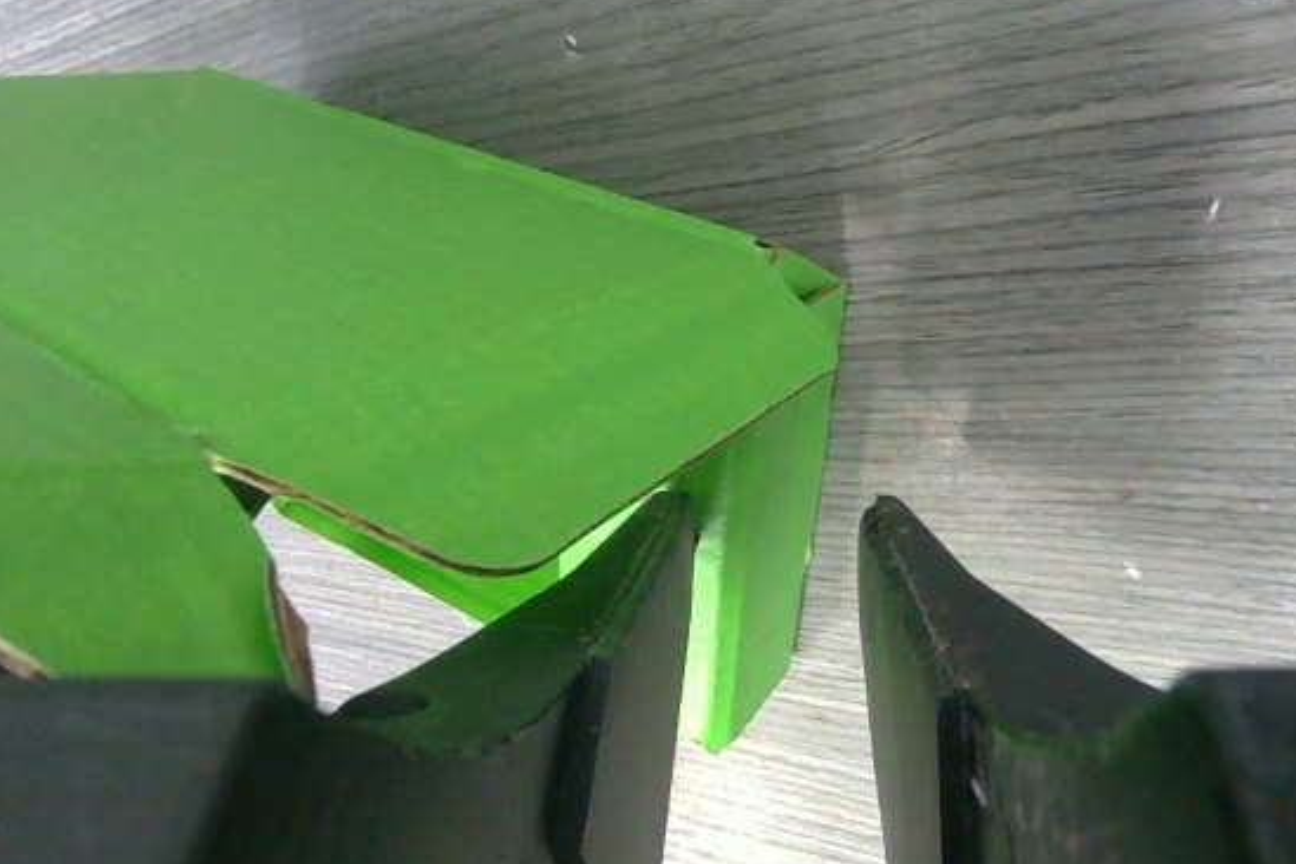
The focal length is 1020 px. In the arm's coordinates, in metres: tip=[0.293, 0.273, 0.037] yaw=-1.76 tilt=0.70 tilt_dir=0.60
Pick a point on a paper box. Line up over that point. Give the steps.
Paper box: pixel (173, 277)
Spot straight below the gripper: (774, 515)
Error right in the picture ≈ -0.034 m
Error up in the picture ≈ 0.046 m
Picture right, in the arm's axes = (cos(yaw), sin(yaw)) = (cos(-1.76), sin(-1.76)) = (-0.188, -0.982)
Picture up, in the arm's axes = (-sin(yaw), cos(yaw)) = (0.982, -0.188)
Move = error right × picture right + error up × picture up = -0.034 × (-0.188, -0.982) + 0.046 × (0.982, -0.188) = (0.052, 0.025) m
New position = tip + move = (0.293, 0.273) + (0.052, 0.025) = (0.345, 0.298) m
Distance to move = √(0.052² + 0.025²) = 0.058 m
Lined up before the move (within 0.02 m)? 0.058 ≥ 0.02, so no
